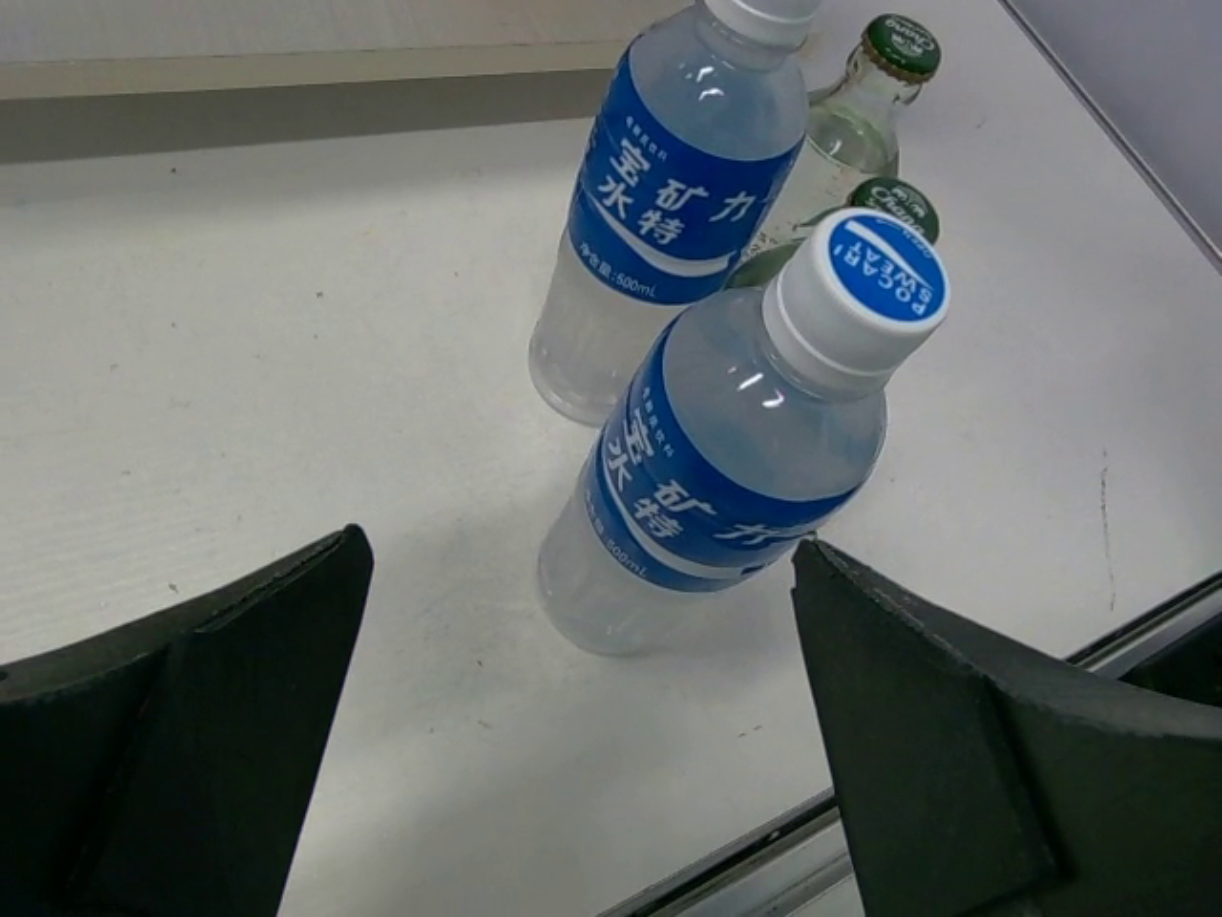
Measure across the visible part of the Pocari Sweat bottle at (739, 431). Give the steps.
Actual span ≈ 5.6 cm
Edges: (661, 339), (818, 524)
Apparent span = √((818 − 661)² + (524 − 339)²) = 243 px
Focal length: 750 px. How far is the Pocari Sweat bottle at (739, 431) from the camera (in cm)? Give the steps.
Distance from the camera = focal length × actual span ÷ apparent span = 750 × 5.6 ÷ 243 = 17.3 cm
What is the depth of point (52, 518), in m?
0.271
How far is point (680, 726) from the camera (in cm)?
29.8
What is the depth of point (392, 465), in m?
0.314
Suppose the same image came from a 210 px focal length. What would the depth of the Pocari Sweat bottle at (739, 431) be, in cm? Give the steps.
Distance from the camera = focal length × actual span ÷ apparent span = 210 × 5.6 ÷ 243 = 4.8 cm
